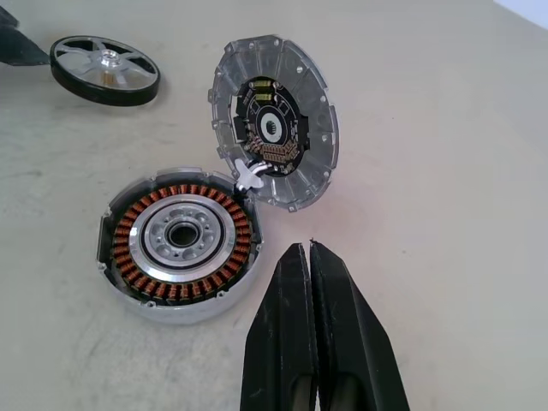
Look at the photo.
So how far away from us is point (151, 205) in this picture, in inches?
That's 7.8in.
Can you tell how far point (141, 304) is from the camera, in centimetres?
Point (141, 304) sits about 16.2cm away.
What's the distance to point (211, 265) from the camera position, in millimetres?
Depth: 179mm.
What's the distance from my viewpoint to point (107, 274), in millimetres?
It's 168mm away.
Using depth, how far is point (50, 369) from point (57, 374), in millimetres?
Just about 5mm.
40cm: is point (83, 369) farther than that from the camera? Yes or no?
no
